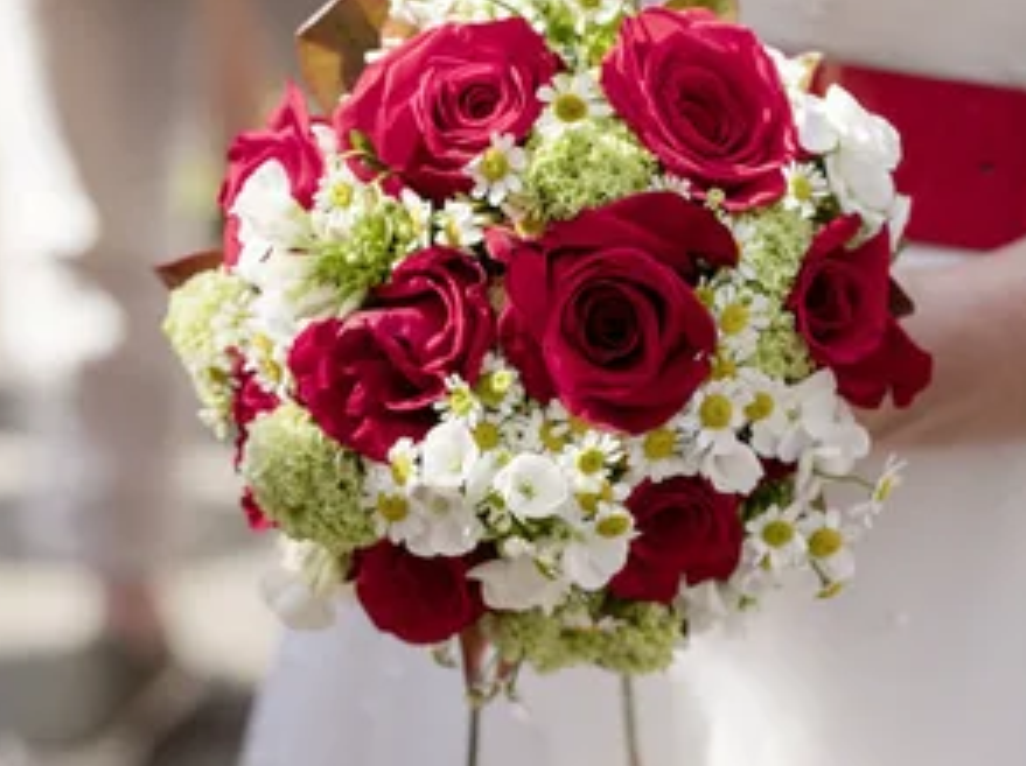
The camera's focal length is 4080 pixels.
the bridal bouquet located at (555, 309) camera distance: 1.19 metres
estimated depth of the red rose located at (618, 309): 1.19 metres
the surface at (421, 313) distance to camera: 1.21 metres
the surface at (793, 316) camera depth: 1.22 metres
depth to the surface at (376, 222): 1.22 metres
viewer distance to the surface at (761, 431): 1.22 metres
the red rose located at (618, 309) distance from the bridal bouquet located at (555, 309): 0.02 metres
